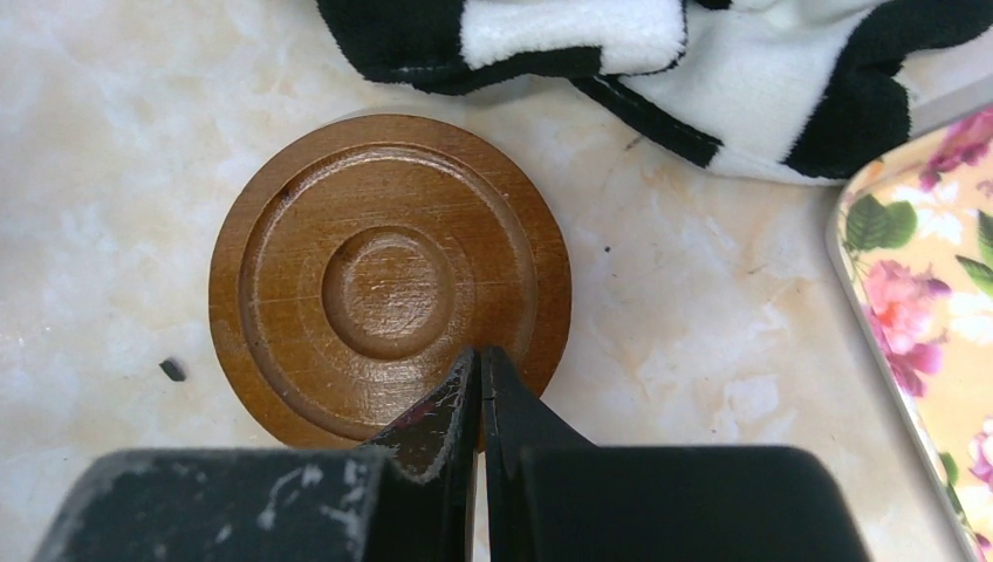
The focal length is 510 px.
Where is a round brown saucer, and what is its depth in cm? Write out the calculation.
Location: (391, 262)
Edges: (210, 321), (555, 224)
Size in the image = √((555 - 210)² + (321 - 224)²) = 358 px
Actual size ≈ 10.9 cm
Depth = focal length · actual size / size in the image = 510 · 10.9 / 358 = 15.5 cm
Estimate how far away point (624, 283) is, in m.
0.161
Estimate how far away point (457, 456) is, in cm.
7.2
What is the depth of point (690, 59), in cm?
14.0
